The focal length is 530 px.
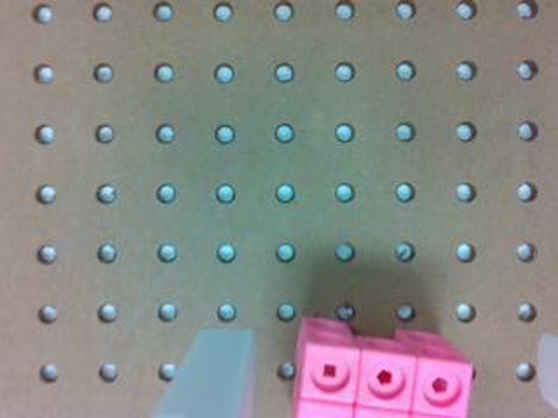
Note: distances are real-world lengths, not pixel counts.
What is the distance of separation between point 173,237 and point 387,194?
9.3 cm

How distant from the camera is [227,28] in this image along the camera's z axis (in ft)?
0.74

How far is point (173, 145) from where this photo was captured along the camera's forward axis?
0.23 metres

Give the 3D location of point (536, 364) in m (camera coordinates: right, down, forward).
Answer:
(0.108, 0.066, 0.227)

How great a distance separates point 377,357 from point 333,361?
1.5 centimetres

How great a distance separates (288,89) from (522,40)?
0.10 m

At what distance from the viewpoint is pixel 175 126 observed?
0.741 ft

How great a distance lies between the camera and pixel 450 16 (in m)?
0.22

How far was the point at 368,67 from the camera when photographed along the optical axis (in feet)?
0.74

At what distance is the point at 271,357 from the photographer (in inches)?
8.98

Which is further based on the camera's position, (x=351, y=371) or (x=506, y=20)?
(x=506, y=20)

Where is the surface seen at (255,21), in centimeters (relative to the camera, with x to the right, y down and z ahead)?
(-1.0, -7.8, 22.4)

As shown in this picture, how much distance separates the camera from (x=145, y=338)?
0.23m

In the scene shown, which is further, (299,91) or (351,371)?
(299,91)

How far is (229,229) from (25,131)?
0.312 ft

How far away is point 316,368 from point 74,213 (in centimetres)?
12.0

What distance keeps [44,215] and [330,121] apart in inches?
5.01

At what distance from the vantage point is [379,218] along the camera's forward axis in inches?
8.90

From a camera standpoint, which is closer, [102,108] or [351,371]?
[351,371]

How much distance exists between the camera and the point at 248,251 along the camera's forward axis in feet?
0.74

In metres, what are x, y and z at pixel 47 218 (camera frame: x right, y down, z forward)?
(-0.098, 0.005, 0.228)
